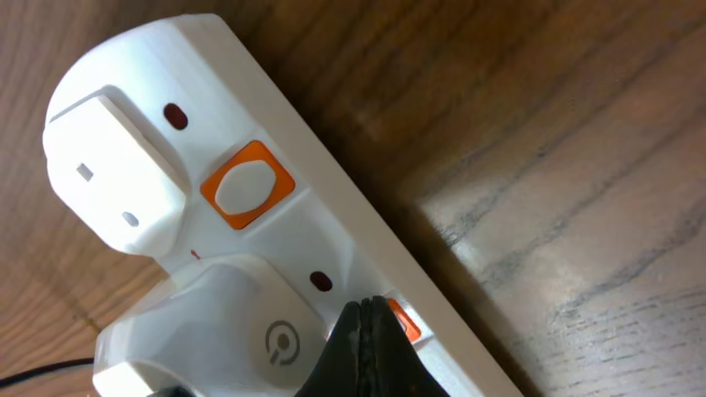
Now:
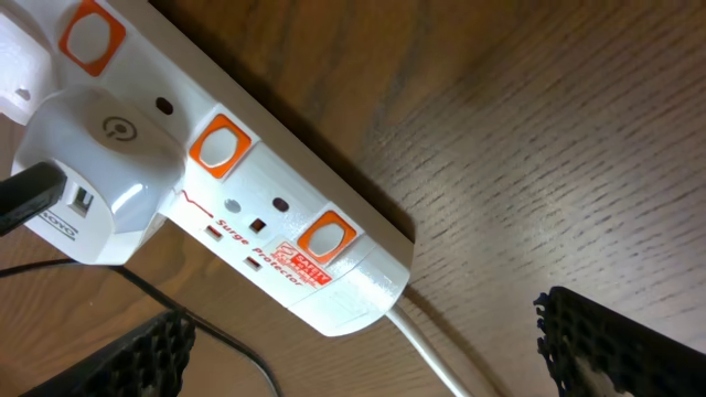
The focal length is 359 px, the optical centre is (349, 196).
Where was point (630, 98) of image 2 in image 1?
out of view
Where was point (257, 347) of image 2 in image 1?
out of view
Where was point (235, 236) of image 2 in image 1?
out of view
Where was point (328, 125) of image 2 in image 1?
[495, 306]
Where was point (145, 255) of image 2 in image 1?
hidden
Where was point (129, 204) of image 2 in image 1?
out of view
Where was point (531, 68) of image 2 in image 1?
out of view
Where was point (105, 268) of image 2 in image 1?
hidden
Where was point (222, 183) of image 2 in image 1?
hidden
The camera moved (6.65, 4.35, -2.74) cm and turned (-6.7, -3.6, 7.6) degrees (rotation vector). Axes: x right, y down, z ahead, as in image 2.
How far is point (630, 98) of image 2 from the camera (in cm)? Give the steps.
Same point in image 1: out of view, so can't triangulate
Depth by eye ≈ 11.0 cm
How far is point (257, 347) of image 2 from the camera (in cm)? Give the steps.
Same point in image 1: out of view, so can't triangulate
Depth by eye ≈ 26.1 cm
